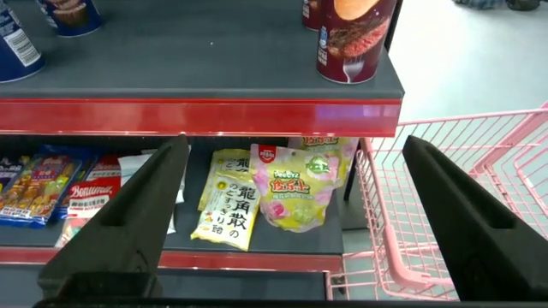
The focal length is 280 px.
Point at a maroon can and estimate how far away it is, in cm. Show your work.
Pixel: (354, 21)
Opposite edges: (318, 37), (383, 42)
Size in the image = √((383 − 318)² + (42 − 37)²) = 65 px
True size ≈ 6.2 cm
Distance from the camera = focal length × true size / size in the image = 280 × 6.2 / 65 = 26.7 cm
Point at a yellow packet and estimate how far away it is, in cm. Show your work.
Pixel: (229, 213)
Opposite edges: (219, 242), (236, 175)
Size in the image = √((236 − 219)² + (242 − 175)²) = 69 px
True size ≈ 16.6 cm
Distance from the camera = focal length × true size / size in the image = 280 × 16.6 / 69 = 67.4 cm
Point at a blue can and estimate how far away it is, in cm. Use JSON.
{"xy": [73, 17], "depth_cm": 38.0}
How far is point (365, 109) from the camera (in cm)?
28.5
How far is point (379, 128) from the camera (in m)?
0.293
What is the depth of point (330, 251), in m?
0.602
